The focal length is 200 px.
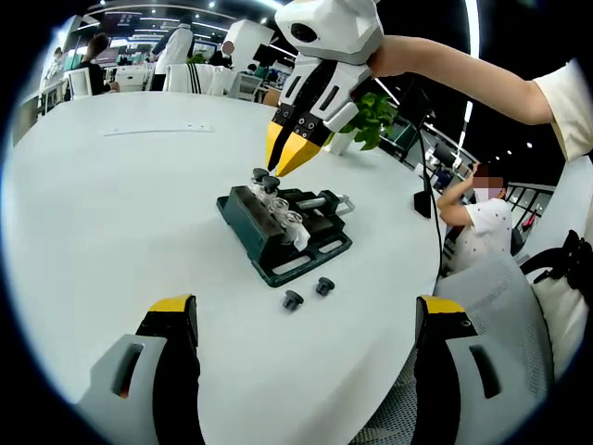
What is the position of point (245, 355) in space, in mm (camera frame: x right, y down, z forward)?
(-46, 109, 119)

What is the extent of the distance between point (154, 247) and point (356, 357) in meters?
0.231

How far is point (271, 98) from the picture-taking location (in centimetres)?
280.8

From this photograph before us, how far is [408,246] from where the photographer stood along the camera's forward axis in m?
0.410

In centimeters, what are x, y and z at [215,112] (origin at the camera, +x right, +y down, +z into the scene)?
(-32.4, -37.8, 58.4)

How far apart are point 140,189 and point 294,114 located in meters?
0.224

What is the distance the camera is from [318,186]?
0.429 meters

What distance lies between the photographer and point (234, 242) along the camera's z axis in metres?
0.210

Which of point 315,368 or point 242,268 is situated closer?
point 315,368

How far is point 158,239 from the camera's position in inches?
6.30

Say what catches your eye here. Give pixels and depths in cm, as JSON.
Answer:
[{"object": "stopper", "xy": [260, 175], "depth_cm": 21.2}]

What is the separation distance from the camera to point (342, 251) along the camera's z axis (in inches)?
11.04

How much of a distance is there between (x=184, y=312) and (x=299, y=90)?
0.629ft

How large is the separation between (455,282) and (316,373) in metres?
0.297

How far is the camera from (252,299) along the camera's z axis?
6.50 inches

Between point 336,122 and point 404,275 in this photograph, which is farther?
point 404,275

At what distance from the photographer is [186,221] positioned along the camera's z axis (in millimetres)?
199

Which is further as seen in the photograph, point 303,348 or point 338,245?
point 338,245
